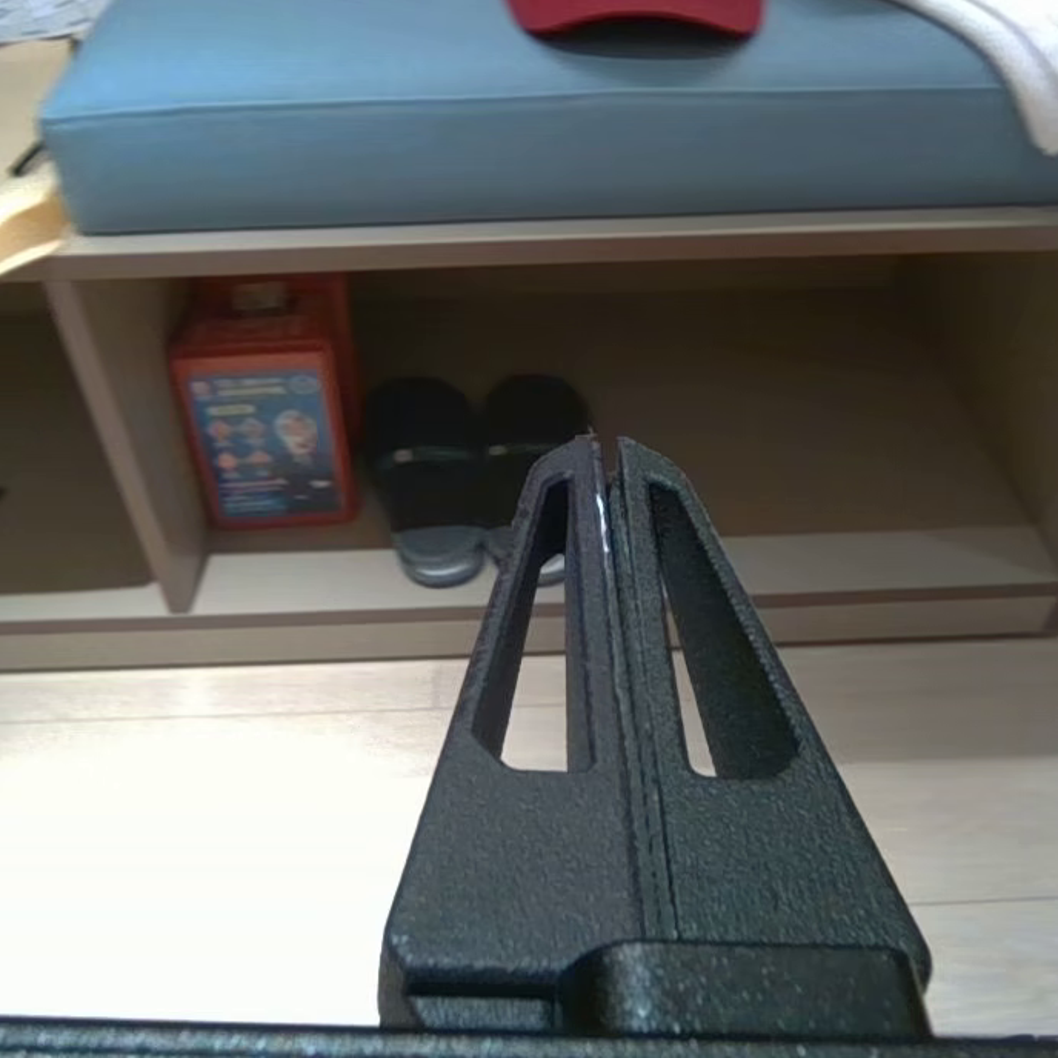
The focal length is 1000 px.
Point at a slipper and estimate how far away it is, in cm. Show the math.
Location: (422, 448)
Edges: (378, 490), (481, 473)
Apparent size = √((481 − 378)² + (490 − 473)²) = 104 px
Real size ≈ 9.9 cm
Distance = focal length × real size ÷ apparent size = 1000 × 9.9 ÷ 104 = 95.2 cm
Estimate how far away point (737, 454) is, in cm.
103.1
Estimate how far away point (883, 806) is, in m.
0.822
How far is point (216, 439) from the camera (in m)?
0.878
